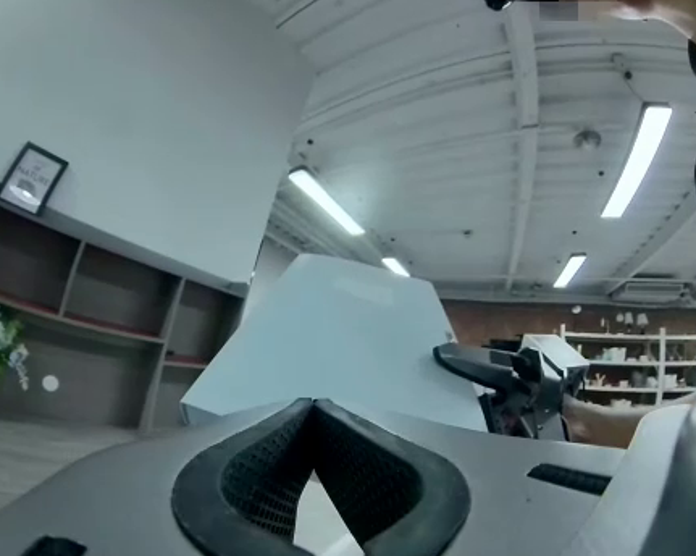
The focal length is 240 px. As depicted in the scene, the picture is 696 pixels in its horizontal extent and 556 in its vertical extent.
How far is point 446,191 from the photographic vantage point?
256.5cm

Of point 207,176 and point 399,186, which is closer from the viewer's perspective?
point 207,176

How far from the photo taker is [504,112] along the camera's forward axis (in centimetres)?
151.1

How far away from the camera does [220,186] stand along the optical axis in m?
0.89

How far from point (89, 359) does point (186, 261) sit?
18.69 inches

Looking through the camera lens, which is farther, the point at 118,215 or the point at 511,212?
the point at 511,212

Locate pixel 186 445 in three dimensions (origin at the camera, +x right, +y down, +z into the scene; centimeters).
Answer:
(-5.1, 5.6, 6.0)

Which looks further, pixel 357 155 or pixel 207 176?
pixel 357 155

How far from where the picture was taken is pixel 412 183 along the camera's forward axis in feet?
8.29

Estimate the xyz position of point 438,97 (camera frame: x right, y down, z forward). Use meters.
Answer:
(0.694, -1.285, 1.527)

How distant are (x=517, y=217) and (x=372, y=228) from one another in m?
1.92

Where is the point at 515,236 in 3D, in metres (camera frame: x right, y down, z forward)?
(2.102, -0.504, 2.821)

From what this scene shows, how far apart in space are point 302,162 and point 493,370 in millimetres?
2608

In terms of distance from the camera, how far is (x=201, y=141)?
791 mm

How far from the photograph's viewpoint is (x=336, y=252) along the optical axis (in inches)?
173.43

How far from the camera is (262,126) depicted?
106.2 centimetres

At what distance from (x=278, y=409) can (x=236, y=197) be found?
105.7 centimetres

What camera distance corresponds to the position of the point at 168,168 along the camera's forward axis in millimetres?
690

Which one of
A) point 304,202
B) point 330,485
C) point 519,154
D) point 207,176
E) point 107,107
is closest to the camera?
point 330,485

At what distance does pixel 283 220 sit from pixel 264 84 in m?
2.63

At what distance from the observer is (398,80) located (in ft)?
4.71

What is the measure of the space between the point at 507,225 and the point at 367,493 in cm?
360.8

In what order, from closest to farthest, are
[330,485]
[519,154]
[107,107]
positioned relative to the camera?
[330,485]
[107,107]
[519,154]
